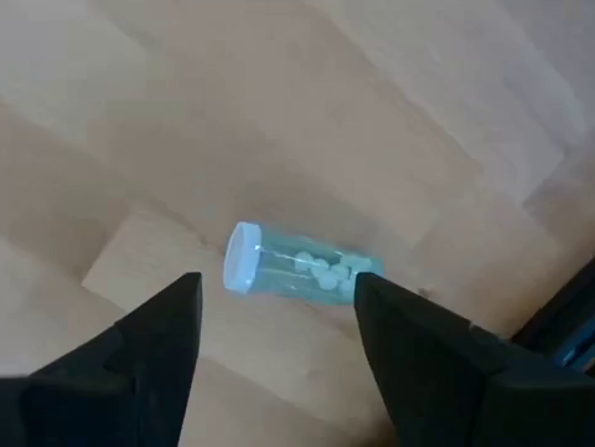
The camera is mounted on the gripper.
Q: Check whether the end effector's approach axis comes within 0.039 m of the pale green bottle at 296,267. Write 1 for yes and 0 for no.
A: 1
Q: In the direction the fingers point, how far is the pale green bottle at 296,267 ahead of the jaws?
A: Around 4.7 cm to go.
